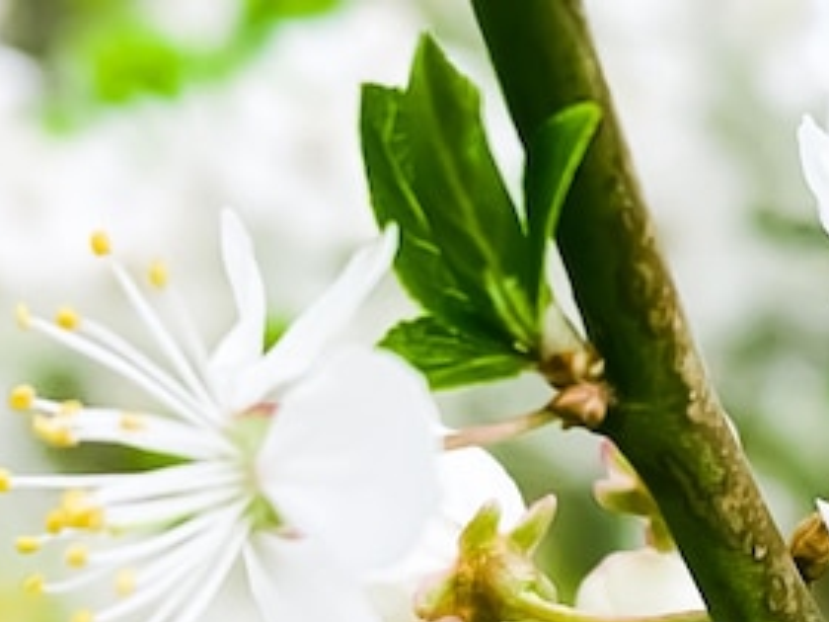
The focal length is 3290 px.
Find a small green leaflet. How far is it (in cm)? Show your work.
Position in the image: (466, 220)
Edge pixels: (430, 39), (489, 380)
Span in pixels = sqrt((489 - 430)^2 + (380 - 39)^2) = 346 px
Actual span: about 1.4 cm
Distance from the camera = focal length * actual span / span in pixels = 3290 * 1.4 / 346 = 13.3 cm
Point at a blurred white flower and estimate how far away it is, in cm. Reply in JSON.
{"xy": [244, 481], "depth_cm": 13.2}
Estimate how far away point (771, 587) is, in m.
0.136
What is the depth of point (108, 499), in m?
0.135
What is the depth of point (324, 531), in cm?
12.4
